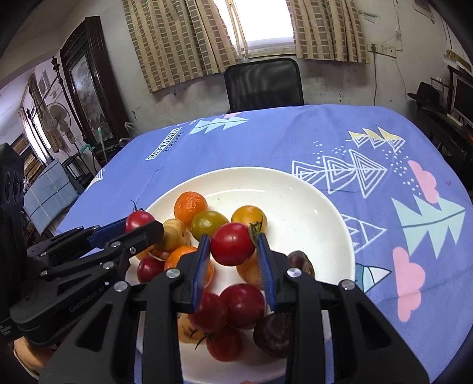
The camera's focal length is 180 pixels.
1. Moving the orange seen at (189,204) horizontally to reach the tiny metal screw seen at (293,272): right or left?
right
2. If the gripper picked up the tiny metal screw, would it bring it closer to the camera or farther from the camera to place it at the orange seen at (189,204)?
farther
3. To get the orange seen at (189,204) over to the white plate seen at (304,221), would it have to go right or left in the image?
right
